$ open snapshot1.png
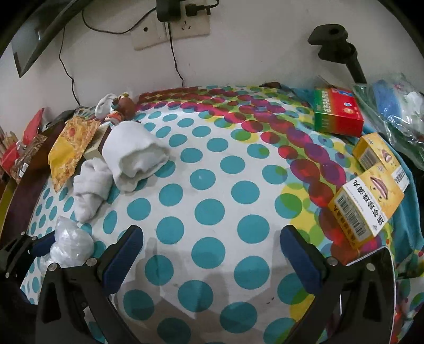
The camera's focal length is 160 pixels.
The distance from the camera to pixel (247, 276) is 3.8 inches.
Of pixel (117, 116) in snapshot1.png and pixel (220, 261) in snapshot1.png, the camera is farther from pixel (117, 116) in snapshot1.png.
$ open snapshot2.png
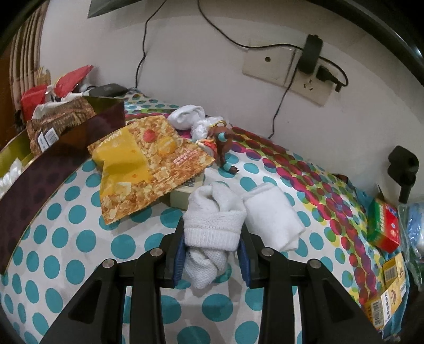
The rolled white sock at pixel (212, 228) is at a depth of 3.7 inches.
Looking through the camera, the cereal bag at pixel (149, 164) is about 6.3 inches away.
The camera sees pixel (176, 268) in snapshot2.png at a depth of 2.9 inches.
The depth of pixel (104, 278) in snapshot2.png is 2.1 inches.
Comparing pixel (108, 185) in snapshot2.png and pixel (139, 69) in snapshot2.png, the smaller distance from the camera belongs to pixel (108, 185) in snapshot2.png.
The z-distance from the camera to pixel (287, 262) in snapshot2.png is 2.7 inches.
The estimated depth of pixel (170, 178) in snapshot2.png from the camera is 5.9 inches.
